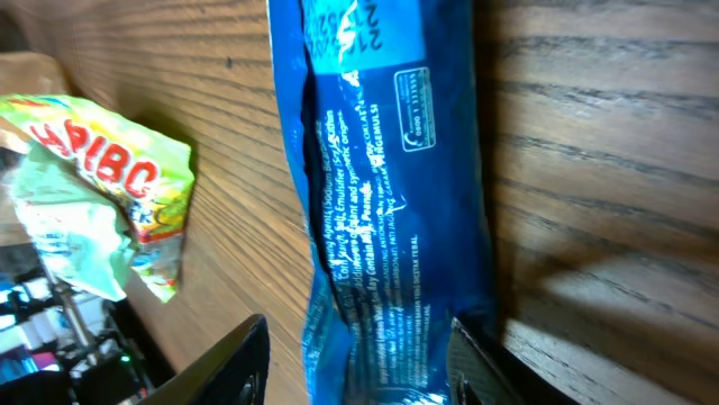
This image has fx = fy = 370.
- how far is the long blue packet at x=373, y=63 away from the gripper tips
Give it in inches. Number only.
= 2.6
